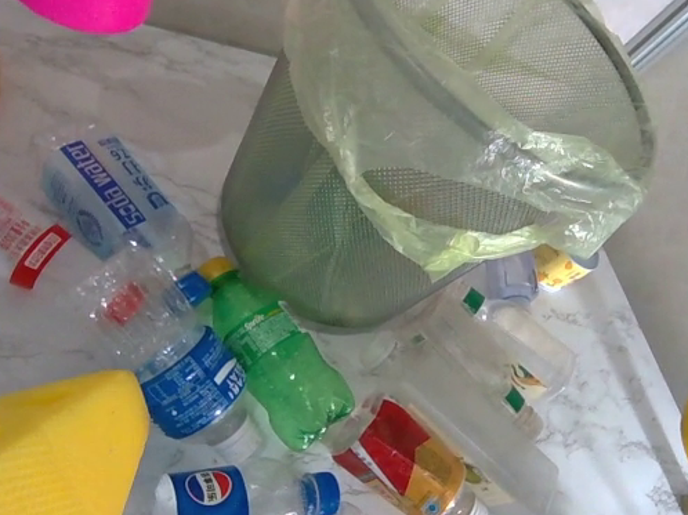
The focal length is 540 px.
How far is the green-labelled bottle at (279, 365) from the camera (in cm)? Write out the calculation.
True size ≈ 15.7 cm
Edges: (204, 265), (327, 429)
Size in pixels = √((327 − 204)² + (429 − 265)²) = 205 px
Distance = focal length × true size ÷ size in pixels = 540 × 15.7 ÷ 205 = 41.4 cm
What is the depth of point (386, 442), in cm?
39.9
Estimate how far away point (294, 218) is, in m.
0.374
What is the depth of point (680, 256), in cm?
80.4
